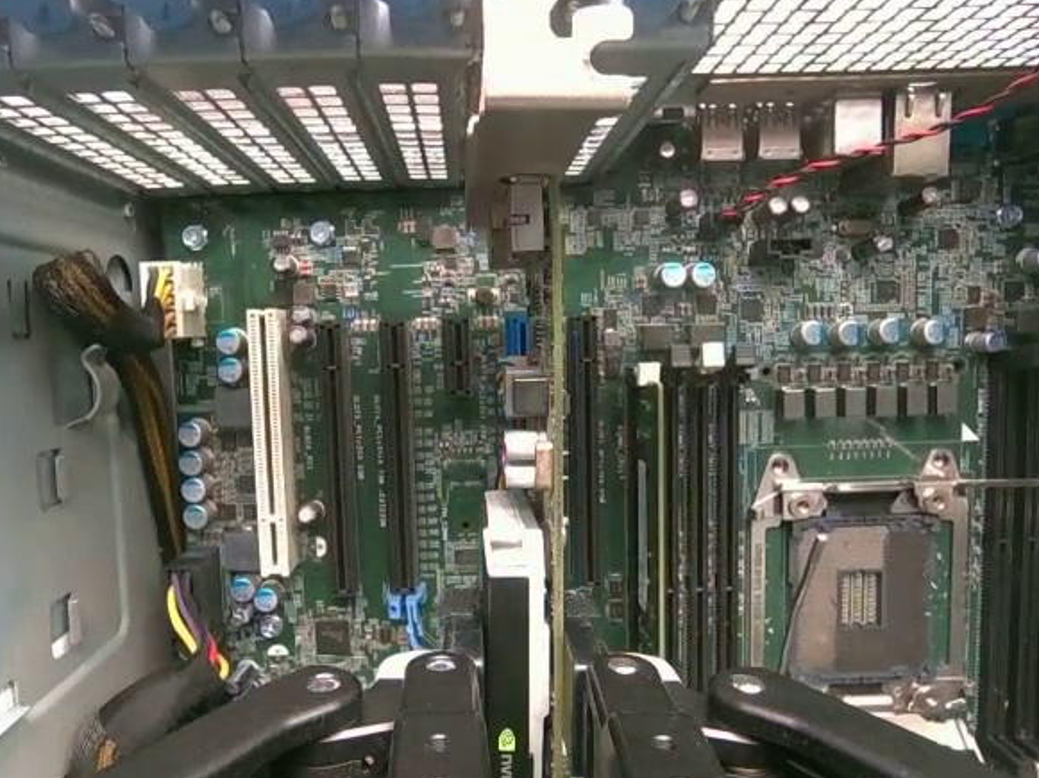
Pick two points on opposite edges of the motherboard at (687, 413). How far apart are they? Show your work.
True span ≈ 27.5 cm
Edge pixels: (178, 411), (988, 415)
Span in the image = √((988 − 178)² + (415 − 411)²) = 810 px
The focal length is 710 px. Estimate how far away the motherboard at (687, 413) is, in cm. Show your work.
Distance = focal length × true span / span in the image = 710 × 27.5 / 810 = 24.1 cm
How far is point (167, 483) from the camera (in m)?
0.227
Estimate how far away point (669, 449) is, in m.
0.234
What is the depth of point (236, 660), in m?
0.240
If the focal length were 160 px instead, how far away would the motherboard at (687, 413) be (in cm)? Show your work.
Distance = focal length × true span / span in the image = 160 × 27.5 / 810 = 5.4 cm
